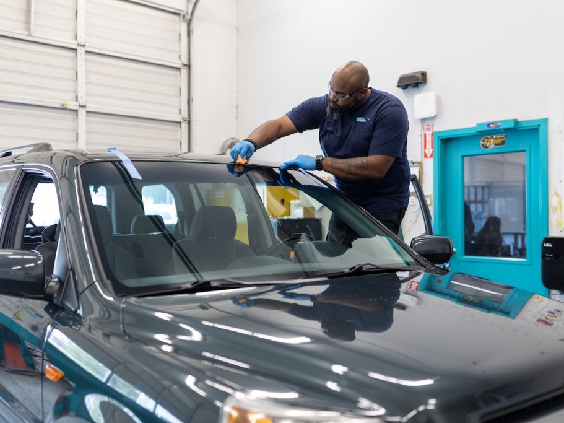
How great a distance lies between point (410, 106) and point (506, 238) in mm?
1861

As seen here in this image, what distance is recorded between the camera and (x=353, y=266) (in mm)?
1812

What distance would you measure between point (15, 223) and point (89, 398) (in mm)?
1151

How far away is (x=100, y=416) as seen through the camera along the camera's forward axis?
118cm

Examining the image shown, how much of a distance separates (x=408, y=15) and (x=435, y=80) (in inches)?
35.8

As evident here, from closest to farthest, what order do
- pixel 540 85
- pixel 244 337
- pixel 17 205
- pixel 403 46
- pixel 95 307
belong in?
pixel 244 337 → pixel 95 307 → pixel 17 205 → pixel 540 85 → pixel 403 46

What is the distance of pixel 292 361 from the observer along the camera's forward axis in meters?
1.07

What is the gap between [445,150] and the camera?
6442 millimetres

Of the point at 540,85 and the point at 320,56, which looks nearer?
the point at 540,85

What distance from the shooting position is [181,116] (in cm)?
893

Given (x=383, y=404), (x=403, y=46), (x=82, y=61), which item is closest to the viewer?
(x=383, y=404)

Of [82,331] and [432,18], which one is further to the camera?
[432,18]

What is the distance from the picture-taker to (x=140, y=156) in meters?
1.97

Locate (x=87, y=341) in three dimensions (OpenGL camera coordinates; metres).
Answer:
(-0.44, -0.30, -1.31)

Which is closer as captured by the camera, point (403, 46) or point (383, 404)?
point (383, 404)

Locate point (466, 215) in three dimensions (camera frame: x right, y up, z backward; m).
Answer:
(2.04, -0.05, -6.31)

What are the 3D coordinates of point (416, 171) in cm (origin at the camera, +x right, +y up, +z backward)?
(157, 46, -663)

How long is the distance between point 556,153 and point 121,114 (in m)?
5.82

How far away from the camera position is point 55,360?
1.39 meters

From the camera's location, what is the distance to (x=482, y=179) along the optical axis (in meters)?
6.16

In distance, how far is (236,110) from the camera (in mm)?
9417

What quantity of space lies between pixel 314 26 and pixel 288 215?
6210mm

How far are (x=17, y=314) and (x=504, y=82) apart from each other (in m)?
5.37
